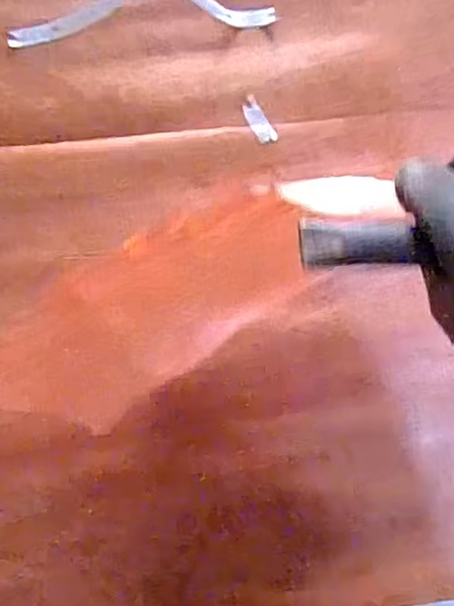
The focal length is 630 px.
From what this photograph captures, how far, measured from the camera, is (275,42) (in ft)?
1.573

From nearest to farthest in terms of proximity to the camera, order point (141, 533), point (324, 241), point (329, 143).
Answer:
point (324, 241) → point (141, 533) → point (329, 143)

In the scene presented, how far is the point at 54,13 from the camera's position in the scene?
482 mm

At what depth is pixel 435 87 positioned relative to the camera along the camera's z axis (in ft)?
1.536

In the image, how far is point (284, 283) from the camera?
439 mm

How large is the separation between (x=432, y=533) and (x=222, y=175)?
0.291 metres

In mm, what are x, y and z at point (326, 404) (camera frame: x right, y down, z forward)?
(70, 72, 441)

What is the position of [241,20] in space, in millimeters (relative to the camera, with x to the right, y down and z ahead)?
(11, -214, 482)

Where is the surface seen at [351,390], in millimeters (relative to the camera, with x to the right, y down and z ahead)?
(88, 61, 441)

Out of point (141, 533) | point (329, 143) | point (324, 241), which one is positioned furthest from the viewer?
point (329, 143)

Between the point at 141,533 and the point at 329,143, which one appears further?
the point at 329,143

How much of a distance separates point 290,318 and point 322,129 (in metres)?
0.143

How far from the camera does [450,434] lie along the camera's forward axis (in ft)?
1.441

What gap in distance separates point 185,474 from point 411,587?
17.2cm

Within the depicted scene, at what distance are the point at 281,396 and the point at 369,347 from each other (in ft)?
0.230

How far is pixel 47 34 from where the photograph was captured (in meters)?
0.478

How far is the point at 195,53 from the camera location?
0.480 meters

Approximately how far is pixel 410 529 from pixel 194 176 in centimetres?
29.0

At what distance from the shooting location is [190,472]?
42.7 centimetres

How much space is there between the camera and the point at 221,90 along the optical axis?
18.55 inches

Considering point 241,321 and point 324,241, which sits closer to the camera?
point 324,241

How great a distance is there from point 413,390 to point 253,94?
0.244 meters
